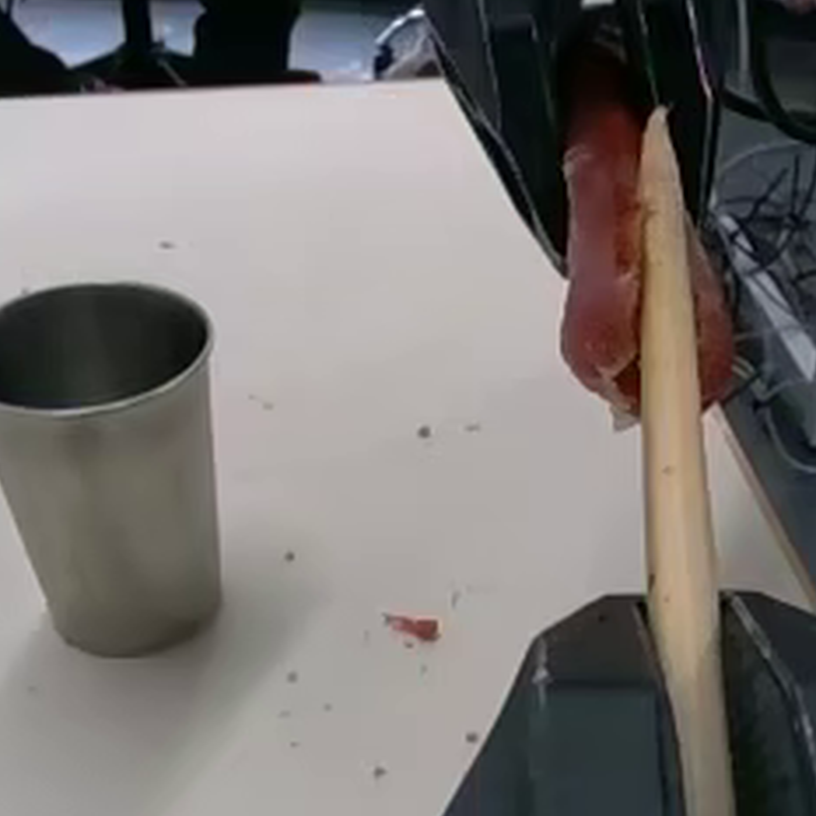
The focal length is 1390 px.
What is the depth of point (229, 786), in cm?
33.3
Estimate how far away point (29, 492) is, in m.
0.336
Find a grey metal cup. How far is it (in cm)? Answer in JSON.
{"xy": [82, 379], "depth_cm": 36.7}
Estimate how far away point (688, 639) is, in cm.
9.1
